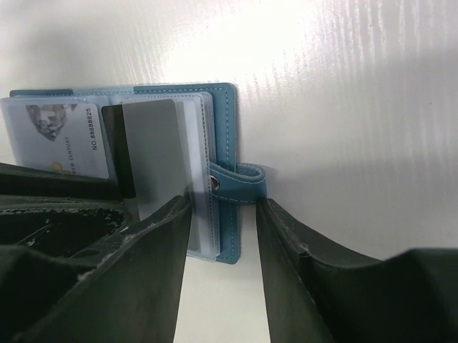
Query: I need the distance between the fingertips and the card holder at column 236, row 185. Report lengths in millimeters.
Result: 15
